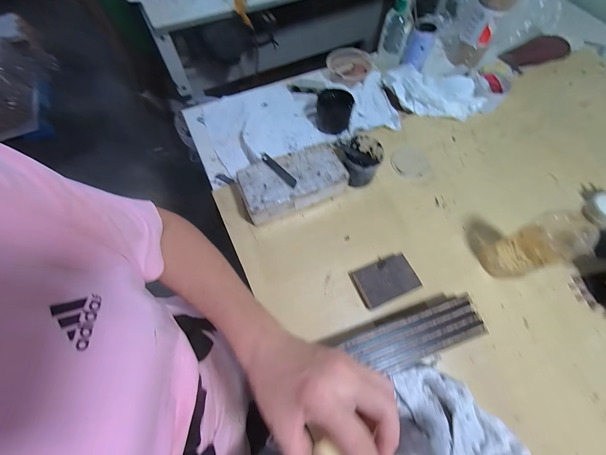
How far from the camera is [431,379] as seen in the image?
1.213 feet

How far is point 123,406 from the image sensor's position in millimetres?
200

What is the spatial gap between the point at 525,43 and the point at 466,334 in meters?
0.879

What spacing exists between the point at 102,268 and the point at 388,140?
60.6 centimetres

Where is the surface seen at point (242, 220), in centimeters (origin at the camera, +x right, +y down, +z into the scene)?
(-12.2, -1.3, 53.6)

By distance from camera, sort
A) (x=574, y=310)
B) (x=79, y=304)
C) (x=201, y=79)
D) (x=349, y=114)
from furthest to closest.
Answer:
(x=201, y=79) → (x=349, y=114) → (x=574, y=310) → (x=79, y=304)

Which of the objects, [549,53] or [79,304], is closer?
[79,304]

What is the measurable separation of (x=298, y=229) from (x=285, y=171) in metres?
0.117

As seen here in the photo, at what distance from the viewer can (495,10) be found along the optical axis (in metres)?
0.666

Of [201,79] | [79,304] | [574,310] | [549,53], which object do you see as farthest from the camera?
[201,79]

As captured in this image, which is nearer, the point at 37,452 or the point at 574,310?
the point at 37,452

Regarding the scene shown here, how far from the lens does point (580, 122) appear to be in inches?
26.52

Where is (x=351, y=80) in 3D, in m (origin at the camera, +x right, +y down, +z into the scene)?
(0.129, -0.391, 0.706)

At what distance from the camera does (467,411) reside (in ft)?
1.166

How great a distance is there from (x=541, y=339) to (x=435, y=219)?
26.6 centimetres

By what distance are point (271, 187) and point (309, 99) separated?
34.6 centimetres

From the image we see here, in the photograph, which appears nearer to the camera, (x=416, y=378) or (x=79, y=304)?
(x=79, y=304)

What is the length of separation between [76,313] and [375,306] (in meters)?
0.408

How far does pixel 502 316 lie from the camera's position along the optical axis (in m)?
0.467

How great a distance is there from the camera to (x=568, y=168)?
0.568 meters

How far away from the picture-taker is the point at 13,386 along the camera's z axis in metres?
0.152

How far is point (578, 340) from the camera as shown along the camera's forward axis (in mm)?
458

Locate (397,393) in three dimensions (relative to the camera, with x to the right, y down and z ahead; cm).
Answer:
(12.8, 22.4, 36.0)
